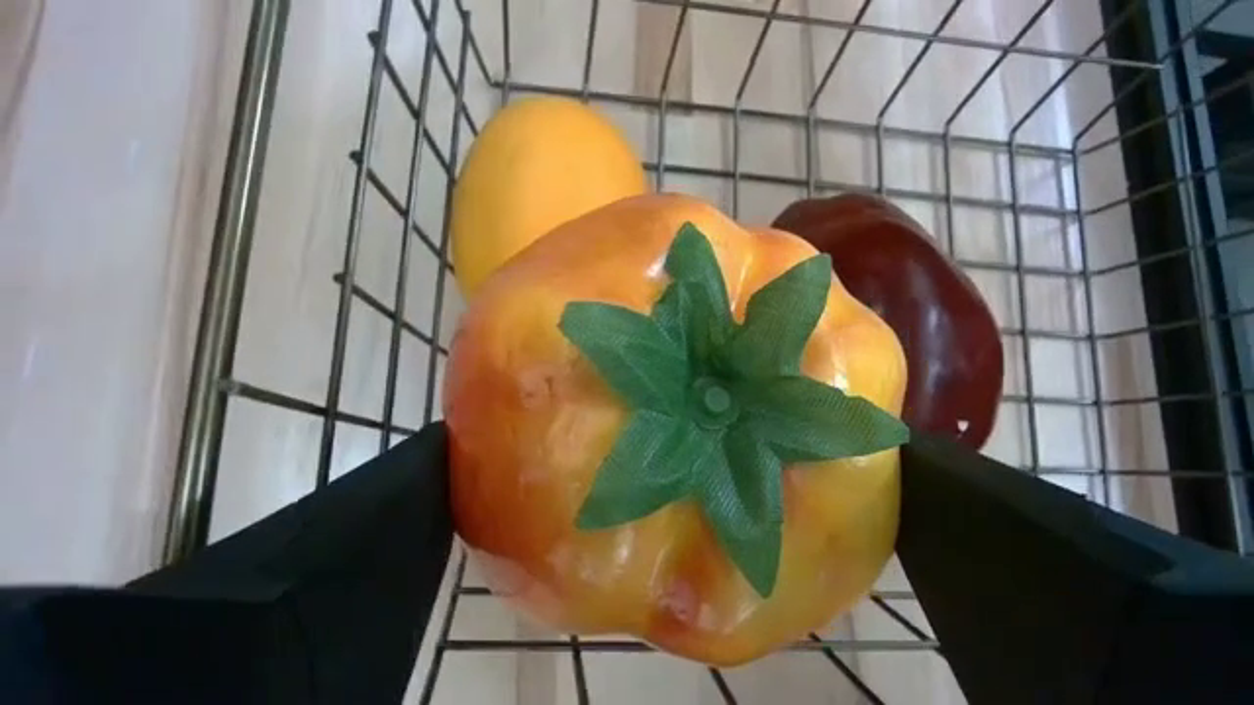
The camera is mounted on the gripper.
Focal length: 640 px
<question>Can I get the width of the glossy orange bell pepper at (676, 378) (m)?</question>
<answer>0.067 metres.</answer>
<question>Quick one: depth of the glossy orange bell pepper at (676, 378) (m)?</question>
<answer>0.085 metres.</answer>
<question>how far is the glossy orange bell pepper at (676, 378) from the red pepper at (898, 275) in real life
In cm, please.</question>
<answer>9.9 centimetres.</answer>
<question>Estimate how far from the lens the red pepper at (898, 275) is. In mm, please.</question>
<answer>159 millimetres.</answer>
